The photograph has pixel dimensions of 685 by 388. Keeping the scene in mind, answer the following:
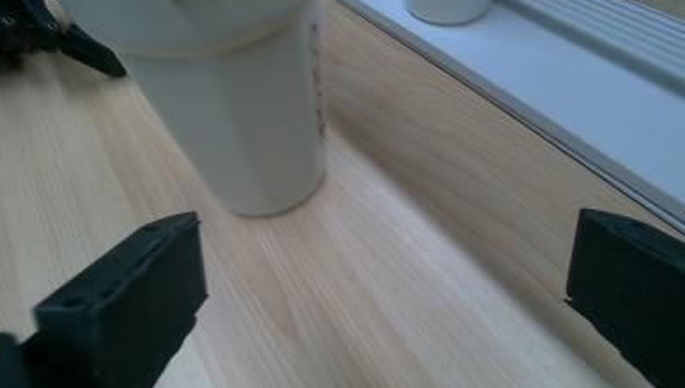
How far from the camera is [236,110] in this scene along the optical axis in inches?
5.87

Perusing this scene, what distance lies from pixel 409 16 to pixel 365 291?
21.1 cm

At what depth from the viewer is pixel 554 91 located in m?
0.23

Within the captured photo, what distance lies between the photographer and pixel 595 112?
21.8 cm

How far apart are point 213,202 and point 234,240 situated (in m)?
0.03

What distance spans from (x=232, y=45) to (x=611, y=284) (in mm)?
122

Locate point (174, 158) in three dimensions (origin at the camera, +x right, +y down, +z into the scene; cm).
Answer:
(-10.5, -2.2, 24.2)

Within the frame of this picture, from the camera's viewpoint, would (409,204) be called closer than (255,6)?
No

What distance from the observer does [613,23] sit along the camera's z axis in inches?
10.47

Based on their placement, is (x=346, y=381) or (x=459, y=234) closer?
(x=346, y=381)

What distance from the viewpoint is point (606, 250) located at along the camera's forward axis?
7.4 centimetres

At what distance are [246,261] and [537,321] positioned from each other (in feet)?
0.47

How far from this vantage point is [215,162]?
0.17m

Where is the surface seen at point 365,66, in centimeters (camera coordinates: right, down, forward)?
(1.7, -9.4, 28.3)

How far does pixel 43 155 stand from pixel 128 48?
180 mm

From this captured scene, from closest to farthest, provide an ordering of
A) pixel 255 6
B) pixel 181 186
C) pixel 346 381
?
pixel 255 6 → pixel 346 381 → pixel 181 186

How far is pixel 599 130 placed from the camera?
210 mm

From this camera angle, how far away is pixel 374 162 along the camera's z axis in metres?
0.23

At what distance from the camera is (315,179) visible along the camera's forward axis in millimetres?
214

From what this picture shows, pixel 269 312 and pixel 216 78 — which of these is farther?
pixel 269 312

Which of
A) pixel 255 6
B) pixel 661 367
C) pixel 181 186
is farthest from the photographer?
pixel 181 186

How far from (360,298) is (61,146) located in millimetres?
221

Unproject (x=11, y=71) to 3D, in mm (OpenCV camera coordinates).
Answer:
(-261, -96, 308)
